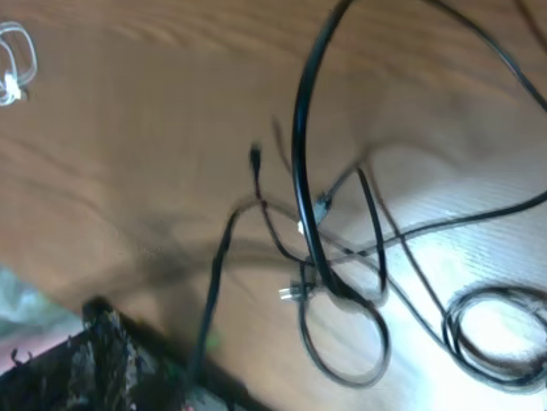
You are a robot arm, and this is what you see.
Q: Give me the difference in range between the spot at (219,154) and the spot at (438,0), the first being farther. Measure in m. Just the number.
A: 0.167
